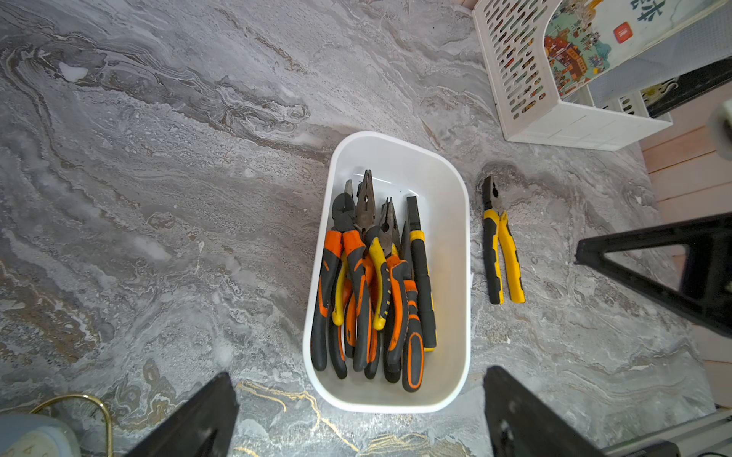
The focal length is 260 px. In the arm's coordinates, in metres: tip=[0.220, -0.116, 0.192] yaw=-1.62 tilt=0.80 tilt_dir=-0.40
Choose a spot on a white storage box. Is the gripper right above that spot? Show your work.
White storage box: pixel (450, 245)
Spot straight below the gripper: (310, 343)
Gap right in the image ≈ 0.157 m
Gap up in the image ≈ 0.089 m
Image right, in the arm's axes = (cos(yaw), sin(yaw)) = (cos(-1.62), sin(-1.62)) = (-0.049, -0.999)
Image up, in the arm's axes = (-sin(yaw), cos(yaw)) = (0.999, -0.049)
Move = gap right × image right + gap up × image up = 0.157 × (-0.049, -0.999) + 0.089 × (0.999, -0.049) = (0.081, -0.161) m
New position = tip + move = (0.220, -0.116) + (0.081, -0.161) = (0.301, -0.277) m
Distance to move = √(0.081² + (-0.161)²) = 0.180 m
Lined up (within 0.02 m)? 0.180 ≥ 0.02, so no
